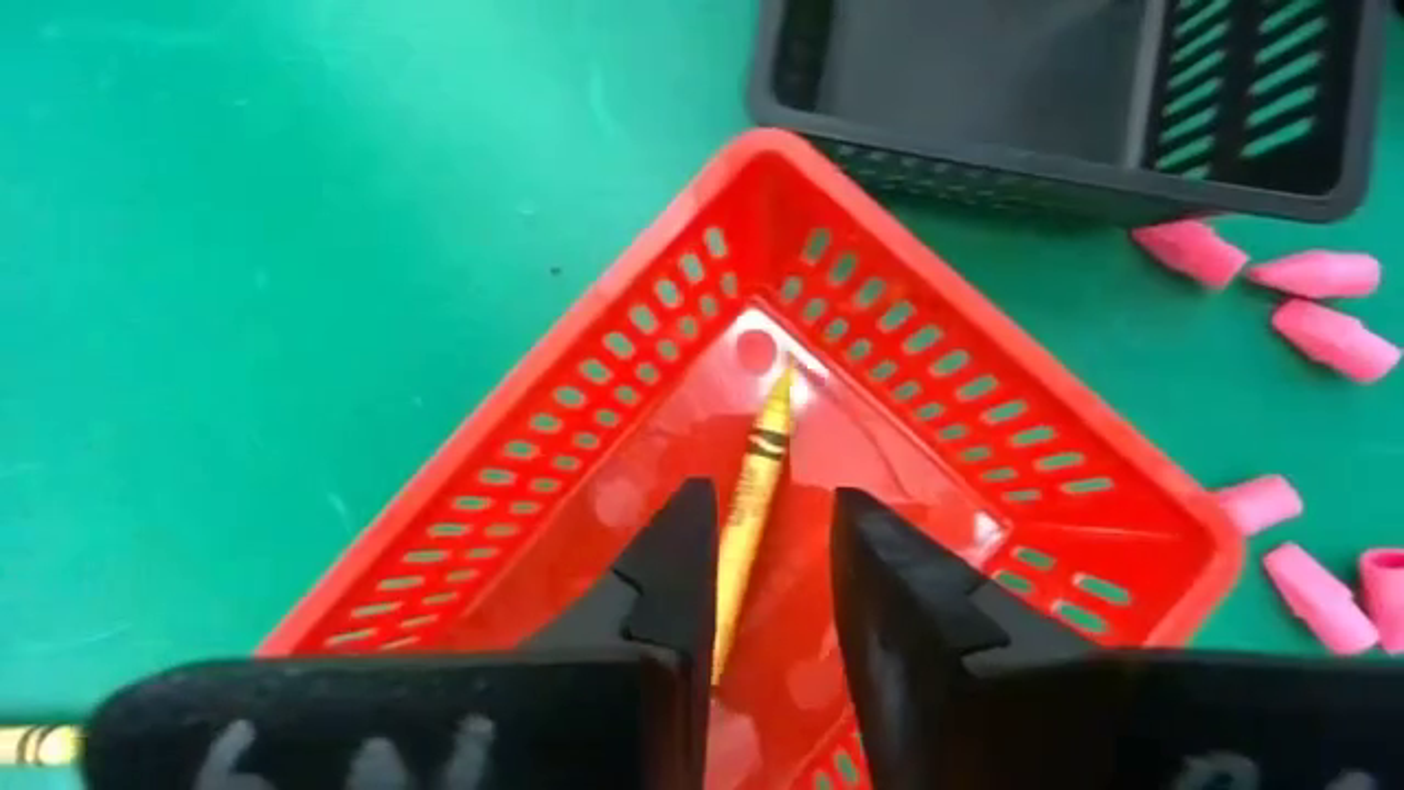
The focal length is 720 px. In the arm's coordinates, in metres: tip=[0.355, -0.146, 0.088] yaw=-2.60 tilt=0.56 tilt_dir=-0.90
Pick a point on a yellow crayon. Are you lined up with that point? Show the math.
Yellow crayon: pixel (768, 439)
Going straight down, the gripper lands at: (771, 526)
Error right in the picture ≈ -0.001 m
Error up in the picture ≈ 0.020 m
Picture right, in the arm's axes = (cos(yaw), sin(yaw)) = (cos(-2.60), sin(-2.60)) = (-0.857, -0.516)
Picture up, in the arm's axes = (-sin(yaw), cos(yaw)) = (0.516, -0.857)
Move = error right × picture right + error up × picture up = -0.001 × (-0.857, -0.516) + 0.020 × (0.516, -0.857) = (0.011, -0.017) m
New position = tip + move = (0.355, -0.146) + (0.011, -0.017) = (0.366, -0.163) m
Length of the move = √(0.011² + (-0.017)²) = 0.02025 m
Lined up (within 0.02 m)? 0.02025 ≥ 0.02, so no
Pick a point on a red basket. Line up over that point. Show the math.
Red basket: pixel (948, 420)
Going straight down, the gripper lands at: (771, 526)
Error right in the picture ≈ 0.039 m
Error up in the picture ≈ 0.023 m
Picture right, in the arm's axes = (cos(yaw), sin(yaw)) = (cos(-2.60), sin(-2.60)) = (-0.857, -0.516)
Picture up, in the arm's axes = (-sin(yaw), cos(yaw)) = (0.516, -0.857)
Move = error right × picture right + error up × picture up = 0.039 × (-0.857, -0.516) + 0.023 × (0.516, -0.857) = (-0.022, -0.040) m
New position = tip + move = (0.355, -0.146) + (-0.022, -0.040) = (0.333, -0.186) m
Length of the move = √((-0.022)² + (-0.040)²) = 0.046 m
Already lined up (within 0.02 m)? 0.046 ≥ 0.02, so no
